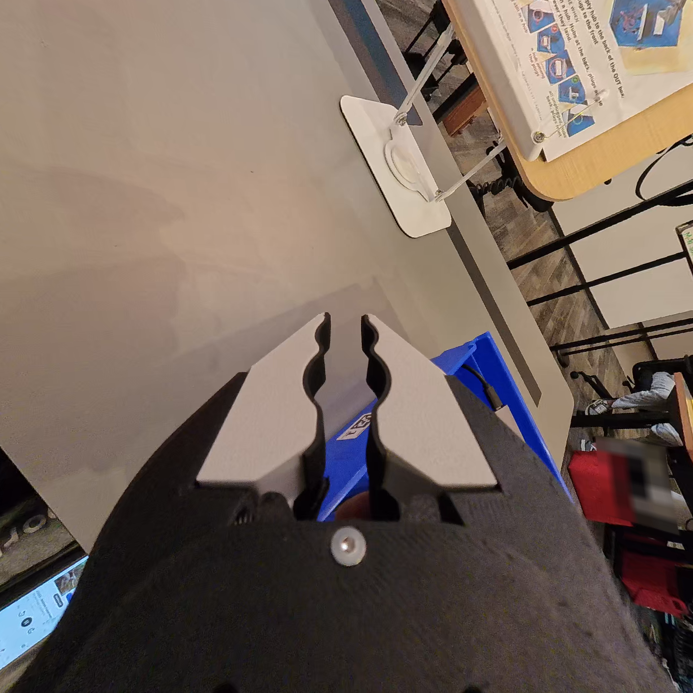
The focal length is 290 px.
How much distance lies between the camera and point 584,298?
3.840m

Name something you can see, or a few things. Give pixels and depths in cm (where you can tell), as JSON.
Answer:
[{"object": "grey table", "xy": [150, 150], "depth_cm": 23.8}, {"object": "blue bin", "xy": [487, 360], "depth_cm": 29.9}, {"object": "black cable", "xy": [486, 386]}, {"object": "lit phone screen", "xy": [34, 615], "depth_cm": 35.7}]

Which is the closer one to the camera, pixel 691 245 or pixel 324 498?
pixel 324 498

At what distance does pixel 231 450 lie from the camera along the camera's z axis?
70 millimetres

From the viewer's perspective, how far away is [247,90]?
0.316 metres

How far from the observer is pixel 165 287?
0.718 feet

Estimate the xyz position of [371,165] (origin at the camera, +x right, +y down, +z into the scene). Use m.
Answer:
(0.035, -0.258, 0.415)

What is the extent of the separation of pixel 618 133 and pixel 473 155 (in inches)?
115.14

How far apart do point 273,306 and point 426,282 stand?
0.256 m

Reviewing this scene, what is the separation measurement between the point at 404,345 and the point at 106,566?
0.095m

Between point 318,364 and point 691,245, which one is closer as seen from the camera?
point 318,364

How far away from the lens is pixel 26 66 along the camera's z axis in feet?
0.659

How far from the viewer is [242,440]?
72mm

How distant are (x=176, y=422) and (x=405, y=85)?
705mm

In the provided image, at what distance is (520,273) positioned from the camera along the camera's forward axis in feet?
8.756

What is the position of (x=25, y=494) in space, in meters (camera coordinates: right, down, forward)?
(-0.441, 0.204, 0.399)

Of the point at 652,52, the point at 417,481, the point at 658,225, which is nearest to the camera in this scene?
the point at 417,481

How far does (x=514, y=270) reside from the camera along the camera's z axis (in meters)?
2.610
